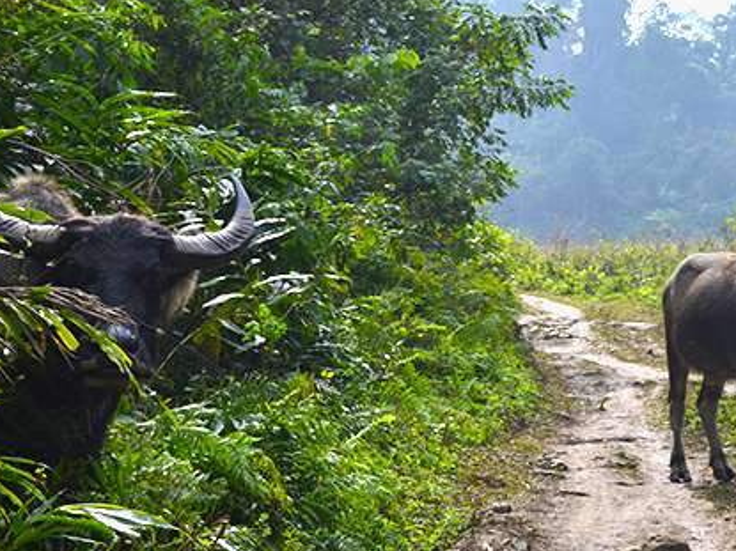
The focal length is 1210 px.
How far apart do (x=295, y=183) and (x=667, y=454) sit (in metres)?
4.14

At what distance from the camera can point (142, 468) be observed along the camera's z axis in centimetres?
535

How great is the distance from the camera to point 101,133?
24.0 ft

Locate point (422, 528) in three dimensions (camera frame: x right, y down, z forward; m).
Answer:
(0.32, 1.48, 7.00)

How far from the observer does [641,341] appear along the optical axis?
17.1m

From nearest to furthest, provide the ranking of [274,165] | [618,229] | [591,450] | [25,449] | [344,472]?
[25,449], [344,472], [274,165], [591,450], [618,229]

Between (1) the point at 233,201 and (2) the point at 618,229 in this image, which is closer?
(1) the point at 233,201

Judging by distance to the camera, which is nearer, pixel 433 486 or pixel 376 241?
pixel 433 486

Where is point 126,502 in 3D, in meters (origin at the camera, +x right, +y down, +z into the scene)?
(-0.99, 0.93, 4.98)

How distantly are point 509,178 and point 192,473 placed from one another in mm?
9552

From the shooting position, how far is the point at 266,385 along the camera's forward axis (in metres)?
7.62

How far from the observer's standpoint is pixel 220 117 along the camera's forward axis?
1015cm

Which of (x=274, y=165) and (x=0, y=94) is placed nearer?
(x=0, y=94)

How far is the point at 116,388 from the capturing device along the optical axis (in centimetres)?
487

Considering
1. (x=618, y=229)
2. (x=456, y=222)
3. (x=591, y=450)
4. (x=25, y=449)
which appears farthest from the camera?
(x=618, y=229)

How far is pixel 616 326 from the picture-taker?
1843 cm

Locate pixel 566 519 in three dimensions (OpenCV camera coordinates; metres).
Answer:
(1.33, 1.64, 7.99)

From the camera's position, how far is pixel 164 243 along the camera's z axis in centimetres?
533

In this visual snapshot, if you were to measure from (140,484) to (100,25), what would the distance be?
3328 millimetres

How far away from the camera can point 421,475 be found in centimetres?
803

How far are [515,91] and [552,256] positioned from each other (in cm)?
1364

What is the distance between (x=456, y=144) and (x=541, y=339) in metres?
4.11

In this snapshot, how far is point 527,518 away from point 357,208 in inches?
173
